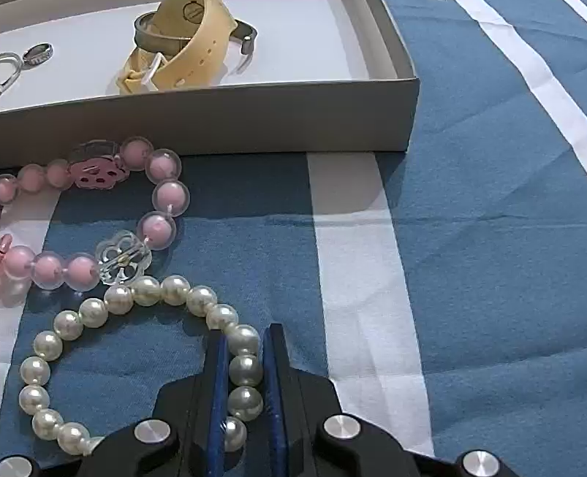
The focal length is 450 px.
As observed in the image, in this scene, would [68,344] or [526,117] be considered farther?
[526,117]

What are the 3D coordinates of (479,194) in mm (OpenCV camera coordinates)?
(75, -17, 169)

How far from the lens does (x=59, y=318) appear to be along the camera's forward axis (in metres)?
0.13

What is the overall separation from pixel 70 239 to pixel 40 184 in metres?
0.03

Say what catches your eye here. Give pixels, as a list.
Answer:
- white pearl bracelet [66,323]

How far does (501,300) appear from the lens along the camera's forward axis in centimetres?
13.9

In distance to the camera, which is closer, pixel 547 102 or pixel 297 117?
pixel 297 117

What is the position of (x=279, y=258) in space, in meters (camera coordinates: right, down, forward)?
(-0.005, 0.007, 0.152)

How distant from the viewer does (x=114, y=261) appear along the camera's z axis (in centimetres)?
14.3

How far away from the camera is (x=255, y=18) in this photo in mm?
266

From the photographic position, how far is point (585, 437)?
0.11m

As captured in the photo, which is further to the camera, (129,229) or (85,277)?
(129,229)

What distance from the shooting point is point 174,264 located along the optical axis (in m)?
0.15

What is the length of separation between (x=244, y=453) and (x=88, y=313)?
6.5 centimetres

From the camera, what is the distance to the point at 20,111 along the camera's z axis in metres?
0.15

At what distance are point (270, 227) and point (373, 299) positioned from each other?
0.04 metres

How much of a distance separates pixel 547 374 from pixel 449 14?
252mm

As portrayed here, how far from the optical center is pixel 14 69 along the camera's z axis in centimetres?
24.6
